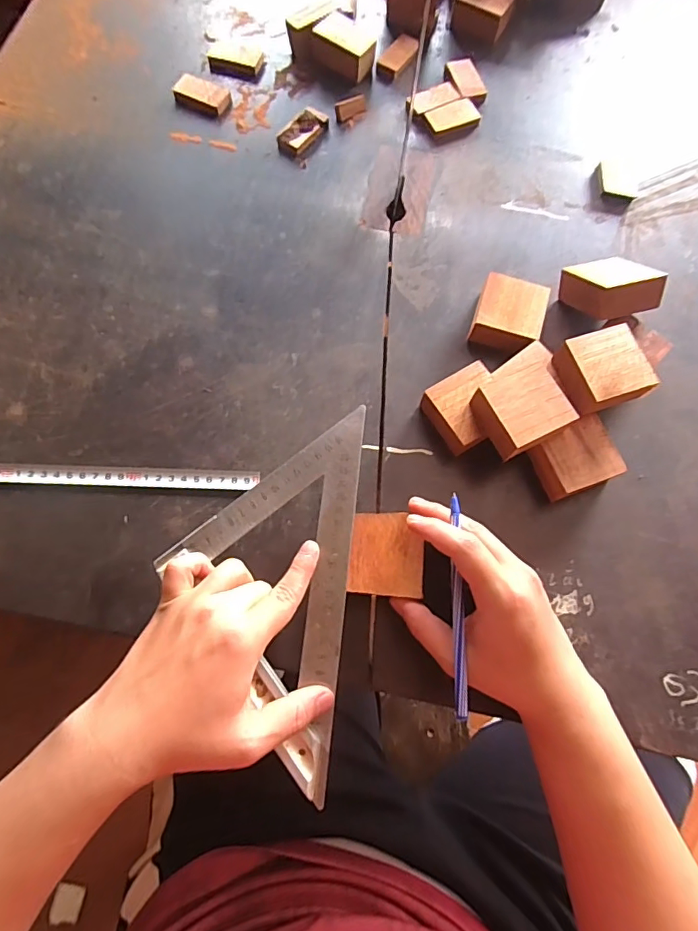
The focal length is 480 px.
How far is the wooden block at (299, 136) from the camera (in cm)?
49.6
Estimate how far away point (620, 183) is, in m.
0.489
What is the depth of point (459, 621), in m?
0.314
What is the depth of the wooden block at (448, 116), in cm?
50.5
